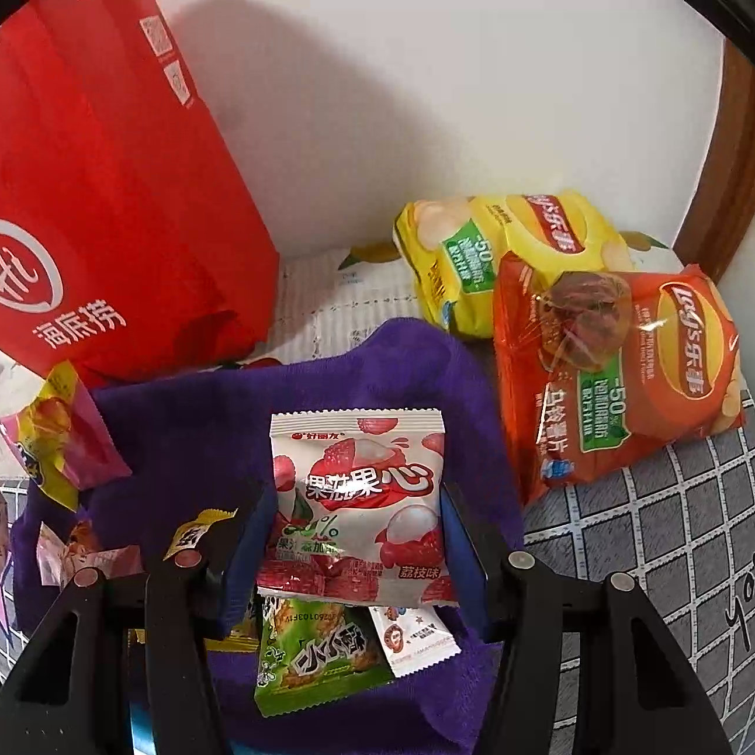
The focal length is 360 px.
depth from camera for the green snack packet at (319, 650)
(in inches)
The estimated depth of the green snack packet at (319, 650) from the camera is 5 inches.

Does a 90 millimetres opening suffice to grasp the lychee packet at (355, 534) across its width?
Yes

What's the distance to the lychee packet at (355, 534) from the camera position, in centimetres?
Along the camera's viewing axis, the lychee packet at (355, 534) is 11 centimetres out.

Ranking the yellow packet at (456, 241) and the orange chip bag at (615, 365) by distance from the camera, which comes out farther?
Of the two, the yellow packet at (456, 241) and the orange chip bag at (615, 365), the farther is the yellow packet.

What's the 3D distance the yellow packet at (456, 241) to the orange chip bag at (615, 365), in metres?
Straight-line distance, the yellow packet at (456, 241) to the orange chip bag at (615, 365): 0.11 metres.

